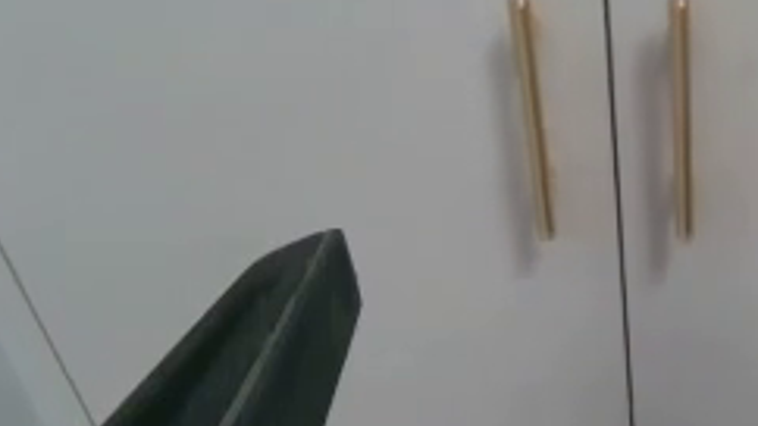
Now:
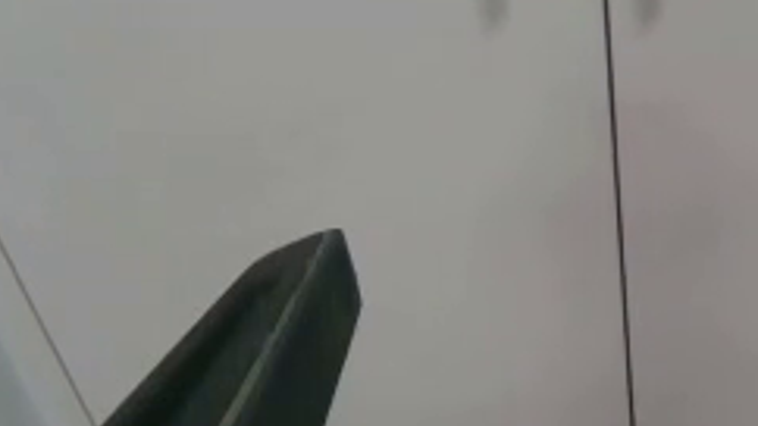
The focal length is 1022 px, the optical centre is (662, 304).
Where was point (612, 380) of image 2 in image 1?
out of view
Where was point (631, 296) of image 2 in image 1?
out of view
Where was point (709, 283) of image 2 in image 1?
out of view
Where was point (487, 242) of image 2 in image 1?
out of view
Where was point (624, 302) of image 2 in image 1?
out of view
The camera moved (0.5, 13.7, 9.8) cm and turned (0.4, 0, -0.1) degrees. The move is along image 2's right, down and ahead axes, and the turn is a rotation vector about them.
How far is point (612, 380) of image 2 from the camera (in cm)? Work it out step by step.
Match in image 1: out of view, so can't triangulate
Estimated depth ≈ 72.7 cm
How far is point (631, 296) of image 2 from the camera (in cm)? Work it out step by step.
Match in image 1: out of view, so can't triangulate
Estimated depth ≈ 67.6 cm
